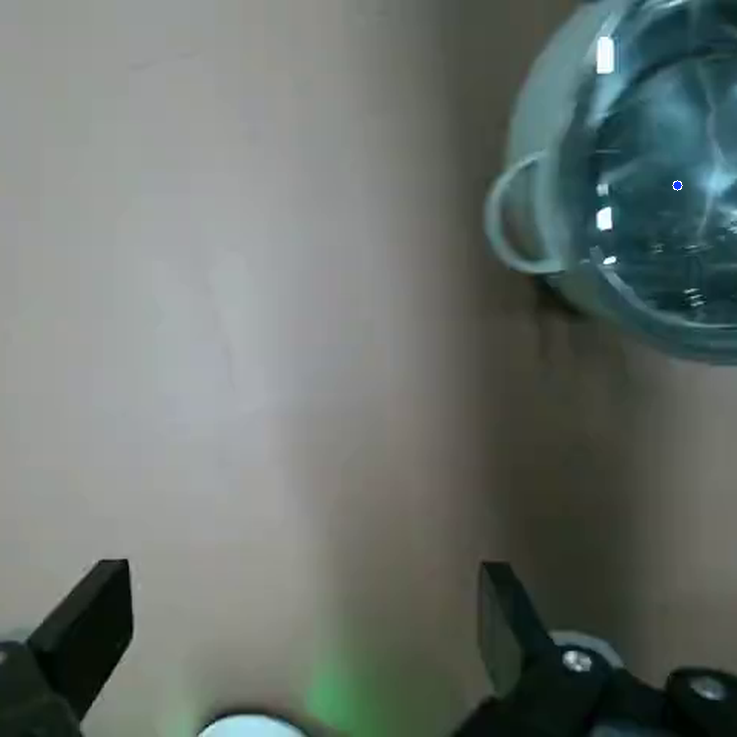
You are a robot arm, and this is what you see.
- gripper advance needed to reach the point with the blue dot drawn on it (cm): 22
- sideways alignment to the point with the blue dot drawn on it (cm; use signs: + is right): 21
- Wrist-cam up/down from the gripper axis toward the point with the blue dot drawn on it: up
